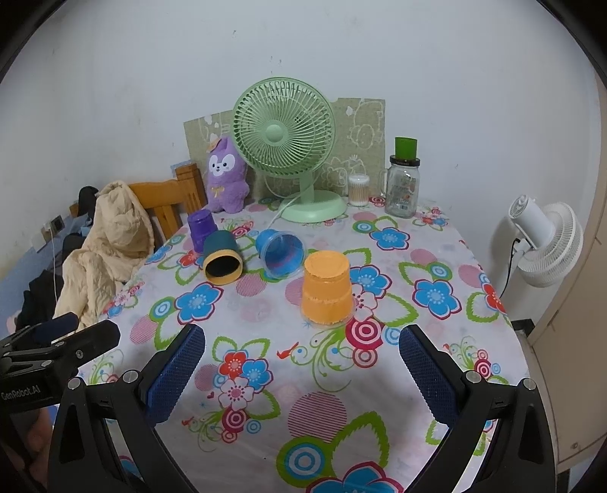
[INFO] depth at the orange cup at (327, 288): 0.259 metres.
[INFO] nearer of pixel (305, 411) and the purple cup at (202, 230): Pixel (305, 411).
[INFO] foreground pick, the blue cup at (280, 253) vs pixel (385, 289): Pixel (385, 289).
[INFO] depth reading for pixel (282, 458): 0.160 metres.
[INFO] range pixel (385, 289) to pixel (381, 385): 0.155 metres.
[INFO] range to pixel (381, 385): 0.215 metres.
